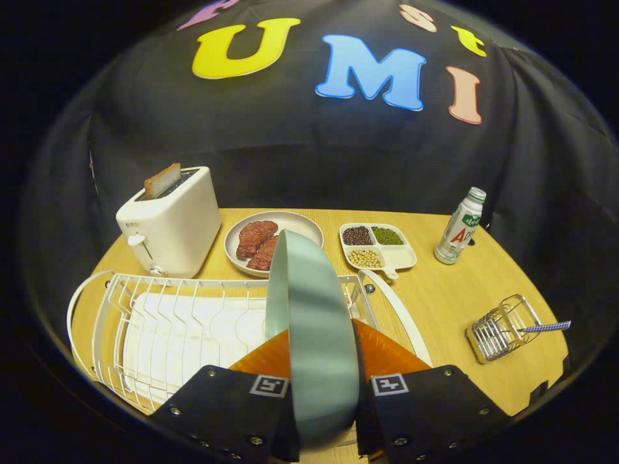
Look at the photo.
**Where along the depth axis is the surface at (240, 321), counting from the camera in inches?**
10.8 in

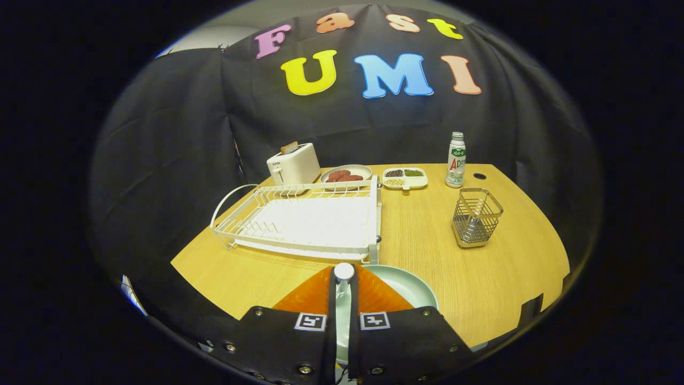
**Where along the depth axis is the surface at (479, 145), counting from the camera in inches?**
27.3 in

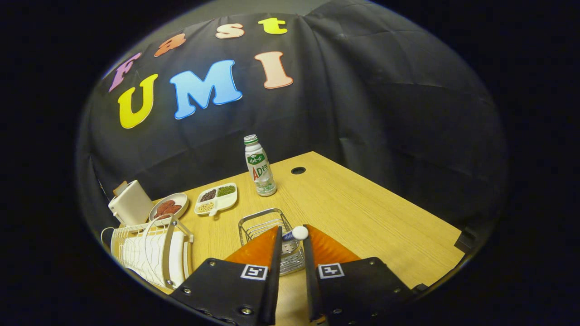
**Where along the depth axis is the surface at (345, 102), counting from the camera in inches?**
28.2 in

